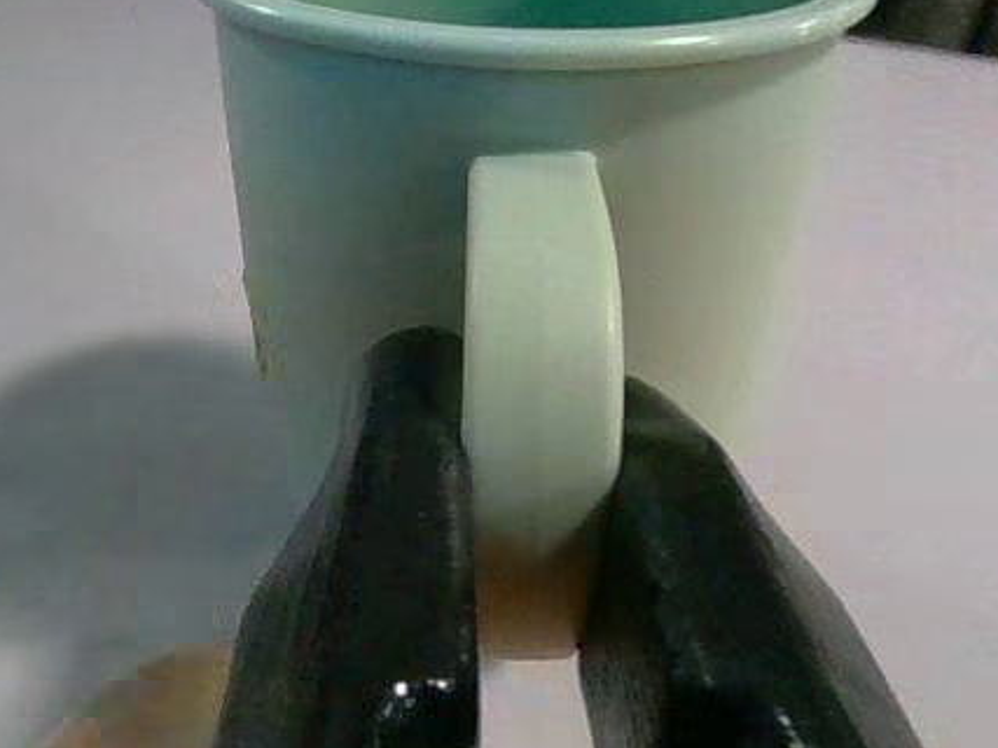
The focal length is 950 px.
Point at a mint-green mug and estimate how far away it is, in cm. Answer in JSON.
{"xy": [522, 115], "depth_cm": 9.7}
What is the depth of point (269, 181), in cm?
12.4
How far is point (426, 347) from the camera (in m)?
0.090
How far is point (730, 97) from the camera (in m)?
0.104
